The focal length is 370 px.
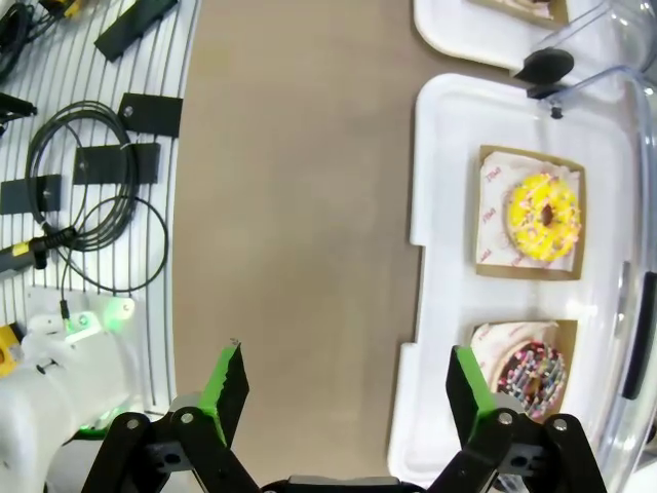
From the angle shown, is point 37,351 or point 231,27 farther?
point 37,351

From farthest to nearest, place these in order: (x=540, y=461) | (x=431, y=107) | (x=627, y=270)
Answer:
(x=627, y=270), (x=431, y=107), (x=540, y=461)

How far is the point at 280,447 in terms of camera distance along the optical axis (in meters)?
0.39

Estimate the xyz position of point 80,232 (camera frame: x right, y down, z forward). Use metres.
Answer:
(-0.388, -0.034, 0.492)

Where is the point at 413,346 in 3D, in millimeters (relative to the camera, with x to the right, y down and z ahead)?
(83, 91, 359)

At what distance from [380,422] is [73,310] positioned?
0.48 metres

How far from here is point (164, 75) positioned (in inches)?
19.36

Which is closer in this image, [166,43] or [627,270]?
[627,270]

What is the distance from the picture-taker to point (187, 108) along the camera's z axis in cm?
35.7

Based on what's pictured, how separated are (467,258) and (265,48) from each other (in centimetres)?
31.0

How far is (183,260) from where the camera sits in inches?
14.45

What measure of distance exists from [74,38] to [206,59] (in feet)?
1.26

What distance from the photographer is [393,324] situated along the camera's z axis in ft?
1.25

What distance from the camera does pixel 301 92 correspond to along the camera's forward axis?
0.36 meters

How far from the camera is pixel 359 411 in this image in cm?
38.7

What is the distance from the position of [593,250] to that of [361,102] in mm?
329

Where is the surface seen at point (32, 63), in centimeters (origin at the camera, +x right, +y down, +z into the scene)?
(-55.8, -35.9, 46.8)

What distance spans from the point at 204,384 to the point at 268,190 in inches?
8.65

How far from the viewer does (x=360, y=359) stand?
0.38 metres

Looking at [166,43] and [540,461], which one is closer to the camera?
[540,461]

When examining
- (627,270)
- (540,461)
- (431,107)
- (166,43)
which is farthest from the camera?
(166,43)

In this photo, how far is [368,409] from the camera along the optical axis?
0.39m

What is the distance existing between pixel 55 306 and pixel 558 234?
706mm
